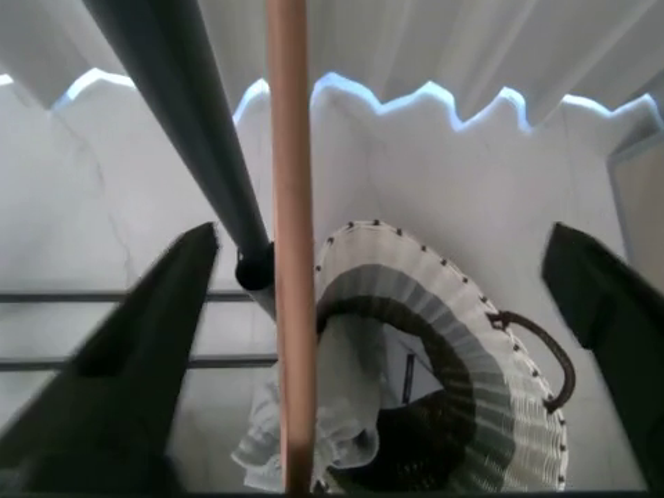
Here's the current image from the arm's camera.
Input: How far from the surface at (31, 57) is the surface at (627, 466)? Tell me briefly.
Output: Roughly 63.2 inches in a straight line.
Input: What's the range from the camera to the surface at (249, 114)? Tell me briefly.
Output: Its depth is about 44.0 inches.
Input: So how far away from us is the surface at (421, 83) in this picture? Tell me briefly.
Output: 43.2 inches from the camera.
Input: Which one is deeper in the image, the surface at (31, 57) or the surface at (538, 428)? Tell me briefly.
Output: The surface at (31, 57) is more distant.
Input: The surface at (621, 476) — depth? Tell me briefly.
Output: Looks like 38.7 inches.
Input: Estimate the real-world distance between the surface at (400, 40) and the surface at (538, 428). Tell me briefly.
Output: 29.8 inches or so.
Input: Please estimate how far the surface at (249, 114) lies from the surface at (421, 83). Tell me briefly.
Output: 17.0 inches or so.
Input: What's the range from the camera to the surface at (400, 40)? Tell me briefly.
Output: It's about 35.8 inches away.
